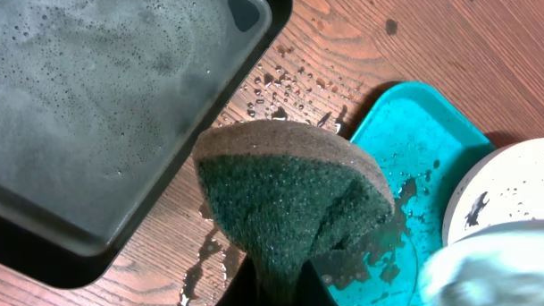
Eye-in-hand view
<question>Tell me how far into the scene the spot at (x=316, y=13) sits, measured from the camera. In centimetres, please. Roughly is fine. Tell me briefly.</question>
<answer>The spot at (x=316, y=13) sits 26 cm from the camera.</answer>
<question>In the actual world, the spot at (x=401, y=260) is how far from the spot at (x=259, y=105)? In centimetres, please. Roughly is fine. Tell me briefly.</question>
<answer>The straight-line distance between the spot at (x=401, y=260) and the spot at (x=259, y=105) is 22 cm.</answer>
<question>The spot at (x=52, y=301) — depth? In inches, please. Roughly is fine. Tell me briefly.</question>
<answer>The spot at (x=52, y=301) has a depth from the camera of 9 in.</answer>
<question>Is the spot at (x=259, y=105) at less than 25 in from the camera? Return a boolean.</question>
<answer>True</answer>
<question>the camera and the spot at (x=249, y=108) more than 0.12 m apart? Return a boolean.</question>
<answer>True</answer>
